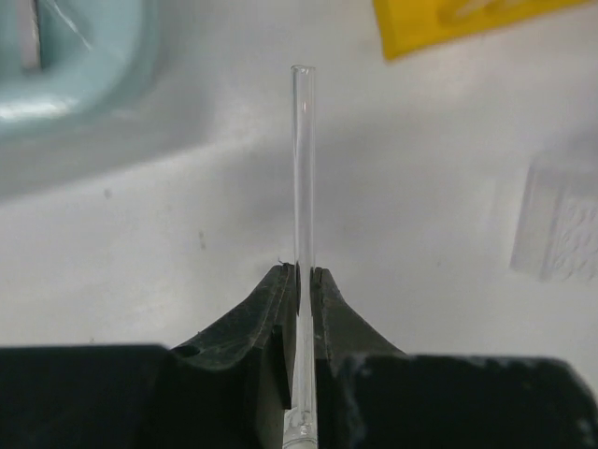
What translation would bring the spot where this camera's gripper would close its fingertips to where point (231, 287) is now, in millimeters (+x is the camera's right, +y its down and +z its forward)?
(-48, 25, 127)

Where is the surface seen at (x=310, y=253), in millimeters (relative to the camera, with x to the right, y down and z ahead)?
(8, 20, 277)

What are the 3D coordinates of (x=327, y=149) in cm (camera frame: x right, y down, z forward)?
(1.9, -5.0, 26.9)

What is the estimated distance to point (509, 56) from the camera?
0.275 m

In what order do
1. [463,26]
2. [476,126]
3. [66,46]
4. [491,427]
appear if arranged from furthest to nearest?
[476,126] > [463,26] > [66,46] > [491,427]

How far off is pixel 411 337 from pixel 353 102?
176 millimetres

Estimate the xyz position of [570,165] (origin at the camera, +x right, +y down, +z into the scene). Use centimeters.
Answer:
(20.5, -4.5, 29.5)

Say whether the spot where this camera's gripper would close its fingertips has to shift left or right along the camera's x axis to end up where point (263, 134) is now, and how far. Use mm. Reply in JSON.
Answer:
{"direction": "left", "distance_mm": 24}

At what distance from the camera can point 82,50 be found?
238 mm

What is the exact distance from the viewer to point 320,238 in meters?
0.279

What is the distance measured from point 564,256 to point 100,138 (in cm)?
34.3

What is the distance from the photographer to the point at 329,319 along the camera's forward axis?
0.091 m

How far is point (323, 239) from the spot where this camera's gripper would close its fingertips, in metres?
0.131

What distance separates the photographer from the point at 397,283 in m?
0.293

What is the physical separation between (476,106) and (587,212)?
0.418ft

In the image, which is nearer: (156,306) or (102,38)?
(102,38)

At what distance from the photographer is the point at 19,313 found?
26.1cm

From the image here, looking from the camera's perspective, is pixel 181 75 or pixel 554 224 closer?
pixel 181 75

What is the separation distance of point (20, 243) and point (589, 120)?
399 mm

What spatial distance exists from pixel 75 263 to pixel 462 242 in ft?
0.869

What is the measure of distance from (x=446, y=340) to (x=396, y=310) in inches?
1.97

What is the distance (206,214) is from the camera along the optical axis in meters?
0.266

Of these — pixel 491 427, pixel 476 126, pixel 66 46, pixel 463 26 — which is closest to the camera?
pixel 491 427

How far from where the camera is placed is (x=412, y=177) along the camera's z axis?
0.920 feet

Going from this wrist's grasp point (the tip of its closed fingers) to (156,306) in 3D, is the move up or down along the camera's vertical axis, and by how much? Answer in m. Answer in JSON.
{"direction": "down", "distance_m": 0.036}

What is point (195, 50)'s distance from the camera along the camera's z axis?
0.248 m

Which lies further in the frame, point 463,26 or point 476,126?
point 476,126
